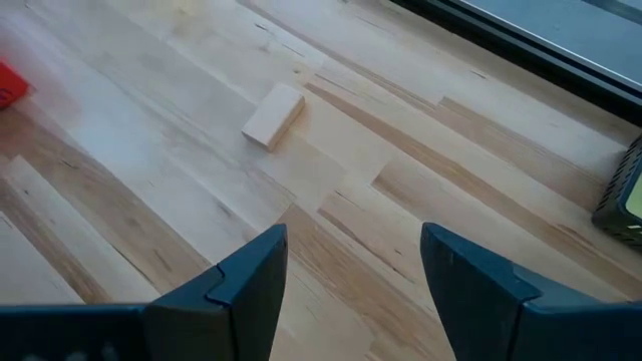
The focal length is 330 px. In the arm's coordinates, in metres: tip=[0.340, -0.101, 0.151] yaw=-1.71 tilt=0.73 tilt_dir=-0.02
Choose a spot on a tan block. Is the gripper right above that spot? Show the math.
Tan block: at (273, 114)
Where the gripper would land: (362, 276)
Gap right in the image ≈ -0.076 m
Gap up in the image ≈ 0.141 m
Image right, in the arm's axes = (cos(yaw), sin(yaw)) = (cos(-1.71), sin(-1.71)) = (-0.139, -0.990)
Image up, in the arm's axes = (-sin(yaw), cos(yaw)) = (0.990, -0.139)
Move = gap right · image right + gap up · image up = -0.076 · (-0.139, -0.990) + 0.141 · (0.990, -0.139) = (0.150, 0.056) m
New position = tip + move = (0.340, -0.101) + (0.150, 0.056) = (0.490, -0.045) m
Distance to move = √(0.150² + 0.056²) = 0.160 m
Lined up (within 0.02 m)? 0.160 ≥ 0.02, so no
